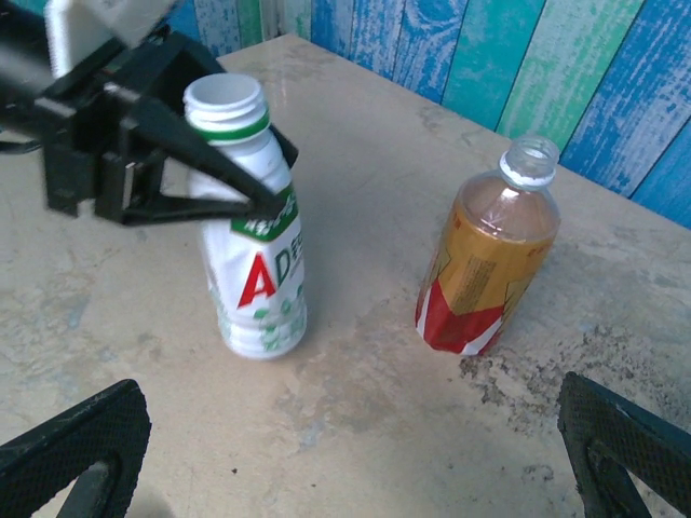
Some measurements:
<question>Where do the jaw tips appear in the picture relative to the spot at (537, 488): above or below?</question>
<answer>above</answer>
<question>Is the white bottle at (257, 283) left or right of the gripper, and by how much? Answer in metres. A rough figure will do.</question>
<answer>left: 0.06</answer>
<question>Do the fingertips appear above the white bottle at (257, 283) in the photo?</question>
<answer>no</answer>
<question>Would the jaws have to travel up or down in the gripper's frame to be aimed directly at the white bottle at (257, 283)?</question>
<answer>down</answer>
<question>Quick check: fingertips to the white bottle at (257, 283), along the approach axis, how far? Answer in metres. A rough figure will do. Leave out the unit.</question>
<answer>0.15</answer>
